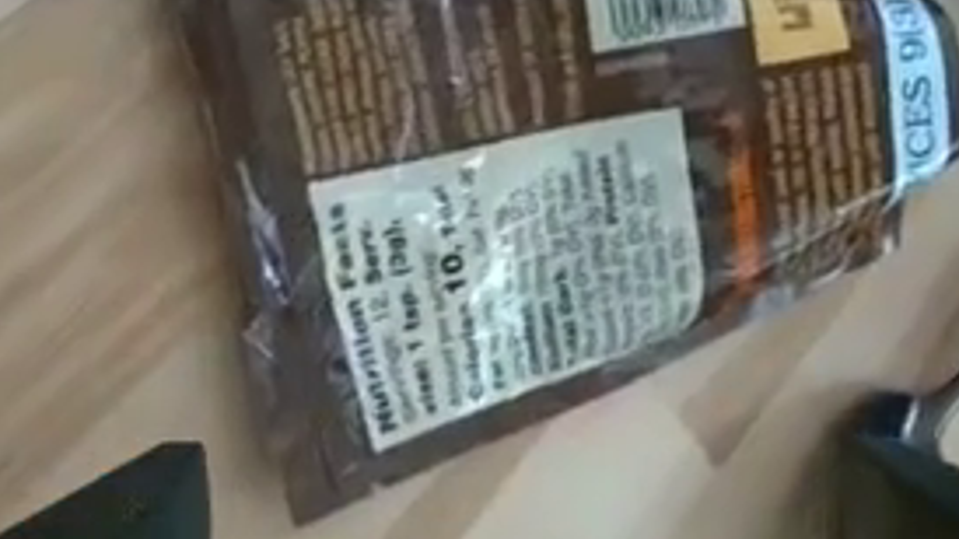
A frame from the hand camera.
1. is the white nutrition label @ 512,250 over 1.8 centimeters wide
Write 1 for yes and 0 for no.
1
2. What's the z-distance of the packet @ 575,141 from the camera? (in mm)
The packet @ 575,141 sits about 178 millimeters away.
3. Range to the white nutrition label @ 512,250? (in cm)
It's 17.9 centimeters away.
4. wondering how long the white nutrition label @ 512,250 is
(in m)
About 0.059 meters.
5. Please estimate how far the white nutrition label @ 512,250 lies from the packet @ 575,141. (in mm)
Around 20 millimeters, point to point.
